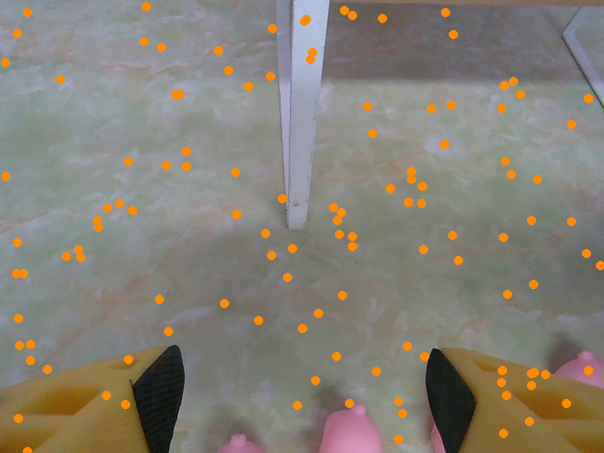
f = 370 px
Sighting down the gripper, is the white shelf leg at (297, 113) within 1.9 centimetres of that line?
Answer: no
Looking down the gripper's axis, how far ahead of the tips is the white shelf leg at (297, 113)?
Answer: Something like 9.2 centimetres.
